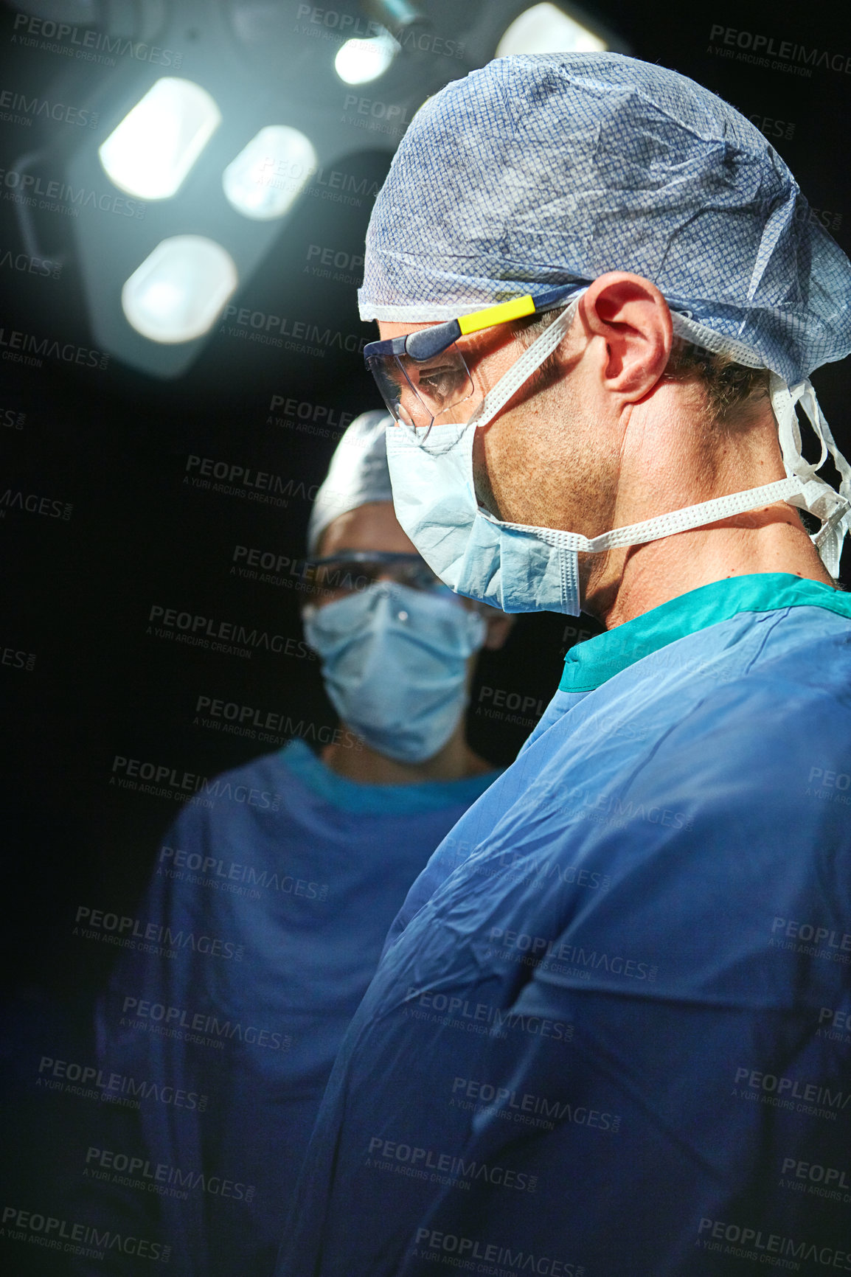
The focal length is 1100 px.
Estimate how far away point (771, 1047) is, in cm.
39.9
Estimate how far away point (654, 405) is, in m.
0.469
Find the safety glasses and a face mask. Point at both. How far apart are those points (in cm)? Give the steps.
Safety glasses: at (439, 364), depth: about 50.0 cm
Face mask: at (397, 664), depth: about 91.4 cm
Difference in the image plane: about 14.9 cm
Depth difference = 91.4 - 50.0 = 41.4 cm
Total distance = sqrt(difference in the image plane^2 + depth difference^2) = sqrt(14.9^2 + 41.4^2) = 44.0 cm
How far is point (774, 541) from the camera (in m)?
0.470
